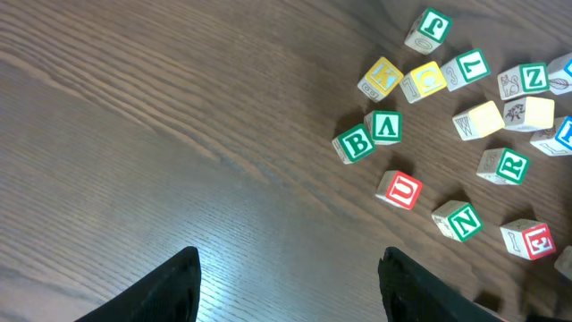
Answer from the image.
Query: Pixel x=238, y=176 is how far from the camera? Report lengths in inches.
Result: 12.3 inches.
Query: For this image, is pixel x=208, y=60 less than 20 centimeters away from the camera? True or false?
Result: false
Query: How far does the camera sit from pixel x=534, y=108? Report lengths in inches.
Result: Roughly 11.7 inches.
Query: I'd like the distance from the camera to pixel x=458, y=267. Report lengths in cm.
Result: 31.7 centimeters.
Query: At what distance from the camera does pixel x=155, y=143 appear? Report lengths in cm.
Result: The depth is 31.1 centimeters.
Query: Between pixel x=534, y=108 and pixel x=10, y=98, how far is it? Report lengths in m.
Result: 0.552 meters
